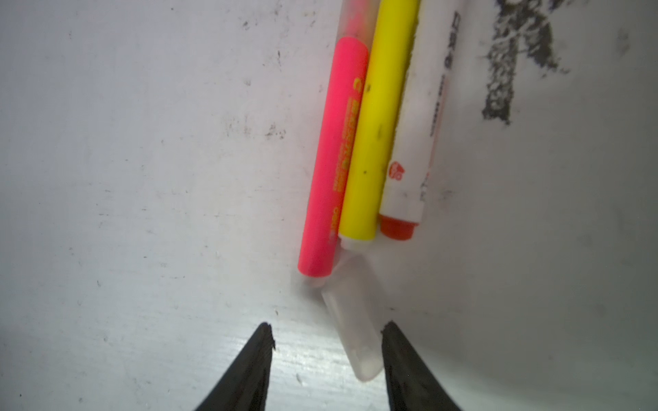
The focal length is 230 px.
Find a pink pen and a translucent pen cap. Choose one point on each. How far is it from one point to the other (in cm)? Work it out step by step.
Pink pen: at (331, 160), depth ~ 9.6 cm
Translucent pen cap: at (352, 320), depth ~ 10.8 cm
Offset in the image plane ~ 6.9 cm
Depth offset = 10.8 - 9.6 = 1.2 cm
Total distance = sqrt(offset in the image plane**2 + depth offset**2) = sqrt(6.9**2 + 1.2**2) = 7.0 cm
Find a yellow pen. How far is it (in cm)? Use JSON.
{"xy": [377, 124], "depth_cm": 9.0}
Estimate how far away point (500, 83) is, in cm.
9.1
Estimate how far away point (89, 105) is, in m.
0.15
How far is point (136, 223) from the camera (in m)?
0.14
